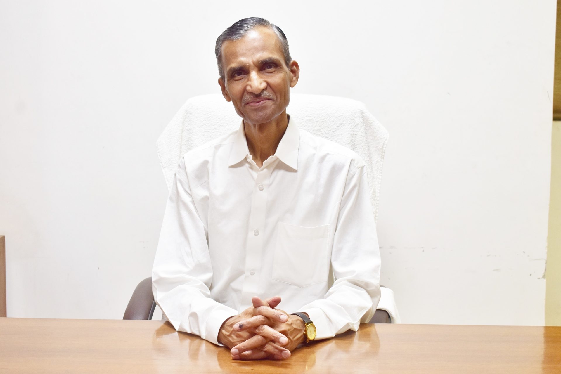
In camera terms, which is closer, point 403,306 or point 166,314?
point 166,314

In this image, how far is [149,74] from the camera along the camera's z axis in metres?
1.98

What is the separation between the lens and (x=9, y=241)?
2078mm

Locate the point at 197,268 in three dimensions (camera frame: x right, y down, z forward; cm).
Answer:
(-21, 21, 124)

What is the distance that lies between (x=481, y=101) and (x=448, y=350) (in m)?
1.37

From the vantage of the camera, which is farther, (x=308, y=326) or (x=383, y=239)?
(x=383, y=239)

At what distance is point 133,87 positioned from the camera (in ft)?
6.50

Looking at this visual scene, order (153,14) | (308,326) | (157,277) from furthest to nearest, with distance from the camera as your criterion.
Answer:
(153,14)
(157,277)
(308,326)

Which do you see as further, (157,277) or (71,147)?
(71,147)

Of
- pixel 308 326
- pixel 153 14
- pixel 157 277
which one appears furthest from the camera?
pixel 153 14

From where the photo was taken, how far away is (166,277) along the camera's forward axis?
1.17 metres

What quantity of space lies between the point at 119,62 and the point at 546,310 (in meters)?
2.23

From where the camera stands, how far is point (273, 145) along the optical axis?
133 centimetres

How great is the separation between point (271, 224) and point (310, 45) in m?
0.96

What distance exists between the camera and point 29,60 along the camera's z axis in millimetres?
1974

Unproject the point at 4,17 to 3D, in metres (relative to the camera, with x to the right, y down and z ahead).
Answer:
(-1.10, -0.67, 1.96)

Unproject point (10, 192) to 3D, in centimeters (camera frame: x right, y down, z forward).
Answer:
(-112, 2, 204)

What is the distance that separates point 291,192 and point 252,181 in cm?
11

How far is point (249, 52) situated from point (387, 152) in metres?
0.95

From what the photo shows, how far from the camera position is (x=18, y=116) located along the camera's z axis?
200 cm

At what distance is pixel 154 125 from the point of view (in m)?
2.01

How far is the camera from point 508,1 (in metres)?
1.94

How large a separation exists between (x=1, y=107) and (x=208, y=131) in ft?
3.24
